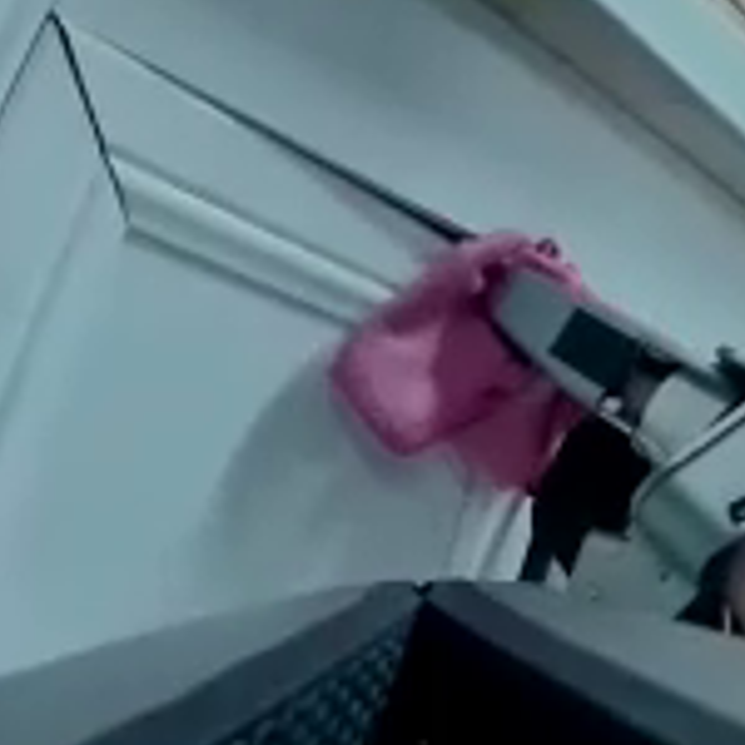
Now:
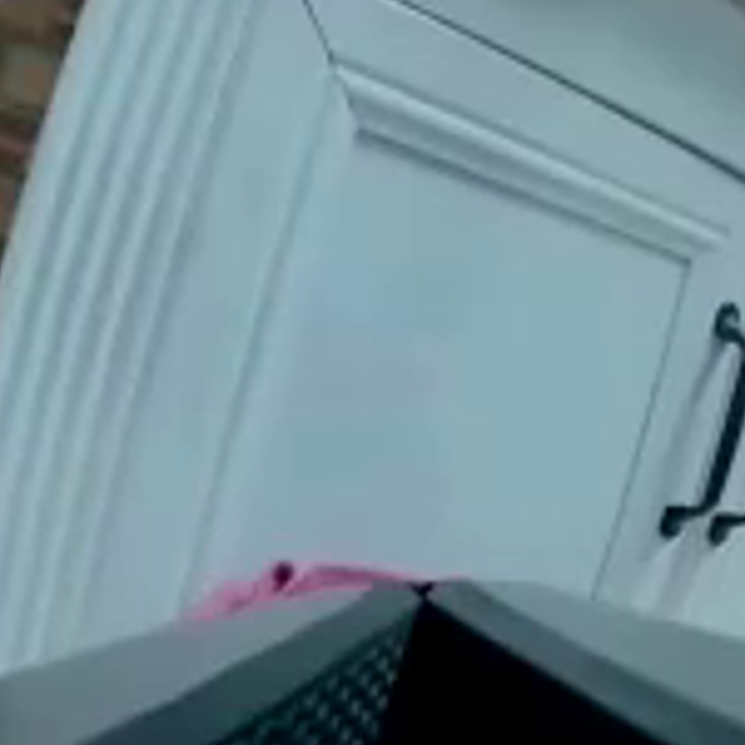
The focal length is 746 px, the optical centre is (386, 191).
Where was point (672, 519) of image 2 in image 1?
hidden
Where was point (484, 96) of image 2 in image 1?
[277, 195]
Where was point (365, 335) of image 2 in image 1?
[118, 444]
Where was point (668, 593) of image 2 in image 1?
hidden
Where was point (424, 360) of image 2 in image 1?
[187, 476]
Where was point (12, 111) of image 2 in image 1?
out of view
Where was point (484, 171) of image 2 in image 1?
[271, 276]
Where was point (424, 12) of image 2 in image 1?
[216, 98]
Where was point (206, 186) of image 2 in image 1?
out of view
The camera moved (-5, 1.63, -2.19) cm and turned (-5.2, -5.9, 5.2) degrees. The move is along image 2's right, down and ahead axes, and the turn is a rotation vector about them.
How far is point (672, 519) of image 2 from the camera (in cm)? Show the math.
In image 1: hidden, so can't triangulate
Depth ≈ 34.4 cm
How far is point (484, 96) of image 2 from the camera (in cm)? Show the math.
In image 1: (277, 195)
Lens distortion: small
Without the rotation = (277, 195) rotated by (5.2, 5.9, -5.2) degrees = (352, 134)
Disparity in x = 352 - 484 = -132 px
Pixels from centre = 352 - 386 = -34 px
Depth = (focal length * move right - pixels from centre * move ahead) / disparity = (746 * (-5) - (-34) * (-2.19)) / (-132) = (-3730 - 74.46) / (-132) = -3804.46 / (-132) = 28.8 cm
